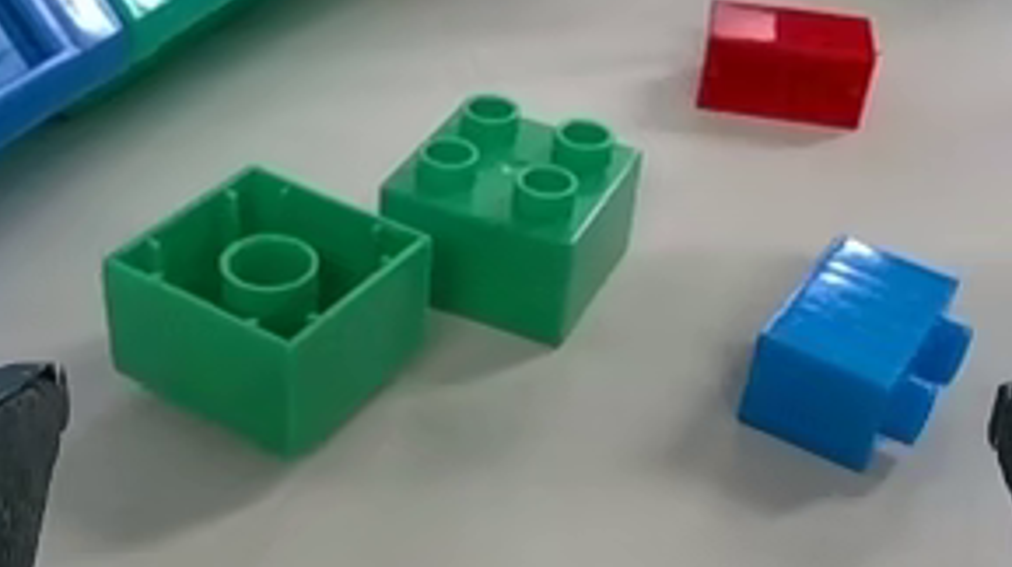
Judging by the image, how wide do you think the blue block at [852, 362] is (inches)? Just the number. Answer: 0.9
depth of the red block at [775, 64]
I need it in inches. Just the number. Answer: 10.2
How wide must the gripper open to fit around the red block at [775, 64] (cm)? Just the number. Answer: 2.1
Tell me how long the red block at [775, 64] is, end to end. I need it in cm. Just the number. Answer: 3.0
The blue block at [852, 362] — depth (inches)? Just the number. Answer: 7.2
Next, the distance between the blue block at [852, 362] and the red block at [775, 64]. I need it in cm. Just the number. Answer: 9.4
